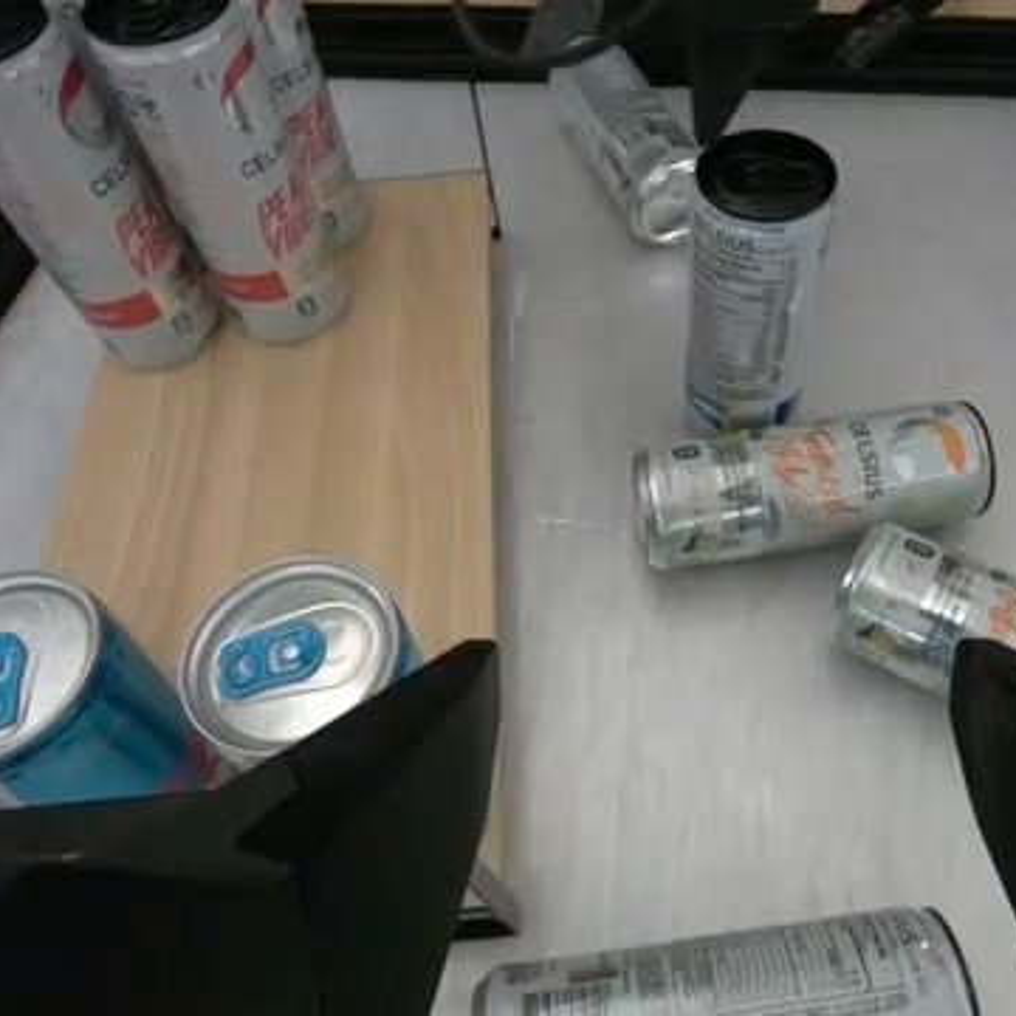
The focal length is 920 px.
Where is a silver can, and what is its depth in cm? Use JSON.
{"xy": [856, 963], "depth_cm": 28.2}
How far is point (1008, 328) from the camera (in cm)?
50.9
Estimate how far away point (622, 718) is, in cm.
38.9
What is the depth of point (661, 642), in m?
0.41
